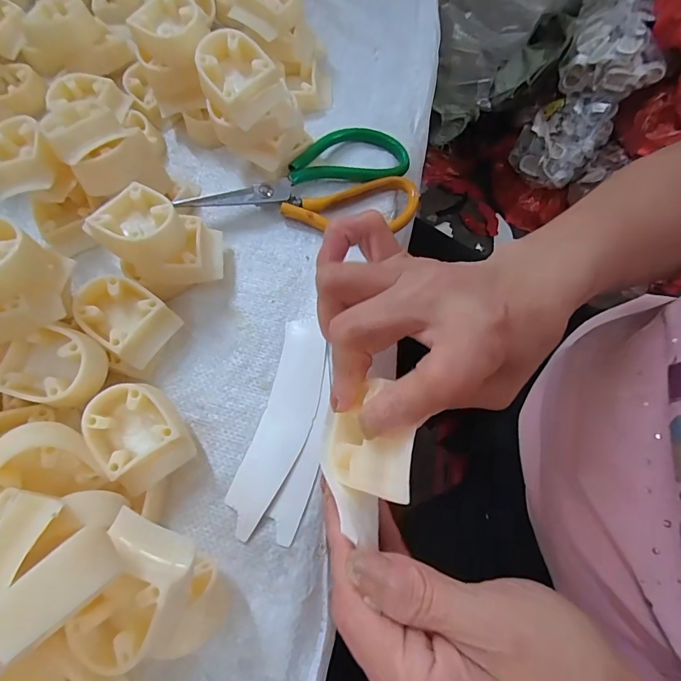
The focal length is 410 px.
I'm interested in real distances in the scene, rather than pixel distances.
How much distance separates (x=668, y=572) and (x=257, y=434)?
239mm

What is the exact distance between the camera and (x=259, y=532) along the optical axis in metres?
0.254

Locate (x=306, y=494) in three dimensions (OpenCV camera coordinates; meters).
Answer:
(-0.022, 0.099, 0.264)

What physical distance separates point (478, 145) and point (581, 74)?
275mm

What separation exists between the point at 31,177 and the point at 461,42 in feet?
2.944

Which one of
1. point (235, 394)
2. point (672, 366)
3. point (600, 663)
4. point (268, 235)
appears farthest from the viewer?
point (268, 235)

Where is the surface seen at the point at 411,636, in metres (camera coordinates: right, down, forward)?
(0.024, 0.099, 0.137)

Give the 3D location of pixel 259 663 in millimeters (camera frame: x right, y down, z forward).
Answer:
(-46, 182, 232)

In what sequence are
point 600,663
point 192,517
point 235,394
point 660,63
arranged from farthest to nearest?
point 660,63 > point 235,394 > point 192,517 > point 600,663

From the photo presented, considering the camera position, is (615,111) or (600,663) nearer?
(600,663)

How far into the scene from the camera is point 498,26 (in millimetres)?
864

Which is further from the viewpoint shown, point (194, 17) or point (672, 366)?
point (194, 17)

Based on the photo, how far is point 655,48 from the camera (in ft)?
2.831

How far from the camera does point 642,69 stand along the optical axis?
873 mm

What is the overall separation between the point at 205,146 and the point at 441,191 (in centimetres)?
97.7

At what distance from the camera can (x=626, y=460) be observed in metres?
0.234

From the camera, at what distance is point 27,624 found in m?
0.136

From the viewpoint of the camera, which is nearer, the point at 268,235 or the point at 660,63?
the point at 268,235

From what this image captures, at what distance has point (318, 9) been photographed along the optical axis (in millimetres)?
398

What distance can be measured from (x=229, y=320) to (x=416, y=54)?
312mm

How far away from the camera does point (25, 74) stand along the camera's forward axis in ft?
1.262

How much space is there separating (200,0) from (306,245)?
0.944 feet

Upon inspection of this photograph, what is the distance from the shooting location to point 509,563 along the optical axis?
0.320 metres
